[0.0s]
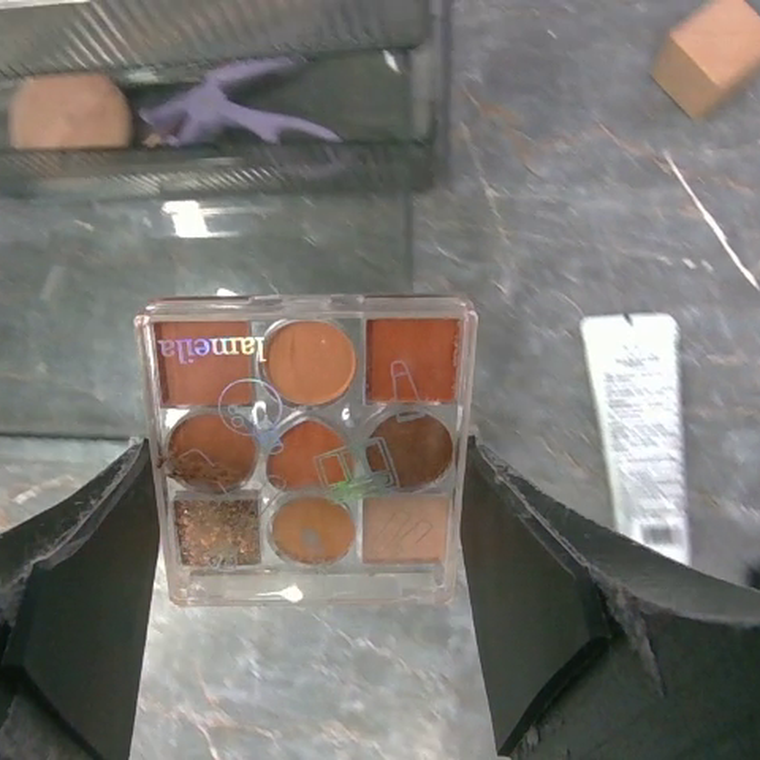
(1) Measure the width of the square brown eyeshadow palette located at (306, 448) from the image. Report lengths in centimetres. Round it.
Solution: 6
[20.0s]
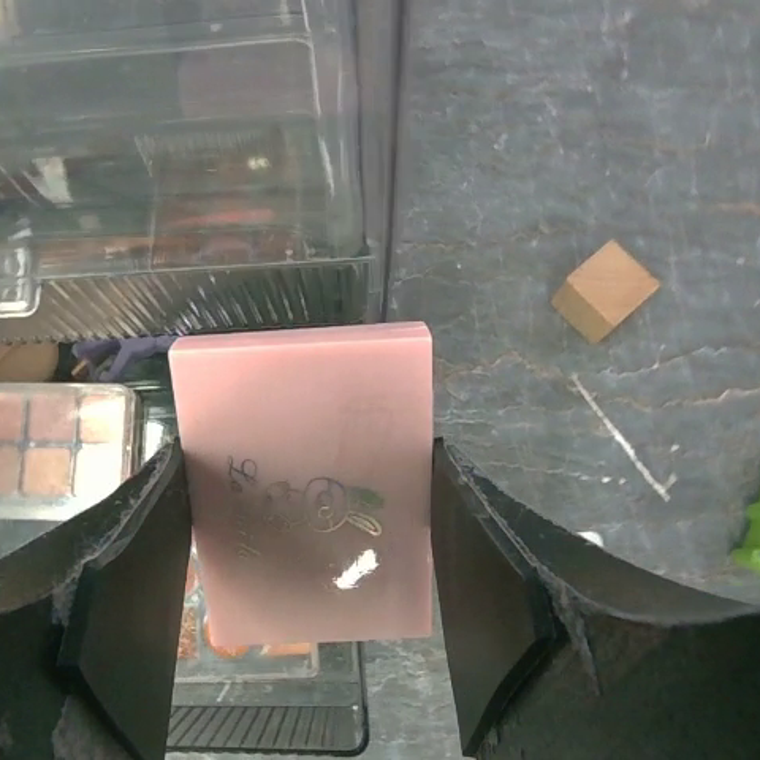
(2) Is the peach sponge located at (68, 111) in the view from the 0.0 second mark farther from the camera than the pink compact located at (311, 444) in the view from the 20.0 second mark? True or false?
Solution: True
